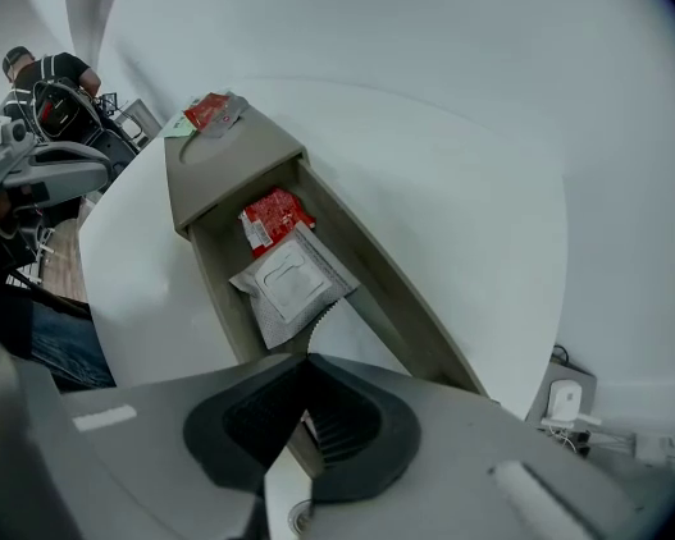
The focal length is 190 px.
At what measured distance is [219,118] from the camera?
155mm

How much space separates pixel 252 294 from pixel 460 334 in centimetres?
17.1

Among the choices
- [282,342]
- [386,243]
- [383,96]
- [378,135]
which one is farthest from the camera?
[383,96]

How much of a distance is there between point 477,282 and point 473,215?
71 mm

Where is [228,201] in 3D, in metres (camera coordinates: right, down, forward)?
(-0.088, -0.056, 0.136)

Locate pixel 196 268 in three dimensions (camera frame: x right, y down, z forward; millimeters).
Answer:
(-150, 0, 175)

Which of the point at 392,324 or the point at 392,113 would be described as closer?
the point at 392,324

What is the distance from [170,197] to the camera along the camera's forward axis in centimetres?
12.2

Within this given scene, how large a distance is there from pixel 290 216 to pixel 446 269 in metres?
0.15

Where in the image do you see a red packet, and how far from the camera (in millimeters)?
(273,219), 161 millimeters

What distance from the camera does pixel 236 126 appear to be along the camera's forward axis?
0.15m

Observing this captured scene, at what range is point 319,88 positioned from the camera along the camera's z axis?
27.9 centimetres

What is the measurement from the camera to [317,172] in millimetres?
205

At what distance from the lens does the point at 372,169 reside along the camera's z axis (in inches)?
7.94

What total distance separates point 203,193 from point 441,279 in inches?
8.16

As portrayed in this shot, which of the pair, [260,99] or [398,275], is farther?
[260,99]

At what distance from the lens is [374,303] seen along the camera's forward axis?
0.15 metres

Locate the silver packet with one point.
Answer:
[288,279]

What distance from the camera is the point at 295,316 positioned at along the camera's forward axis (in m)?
0.14
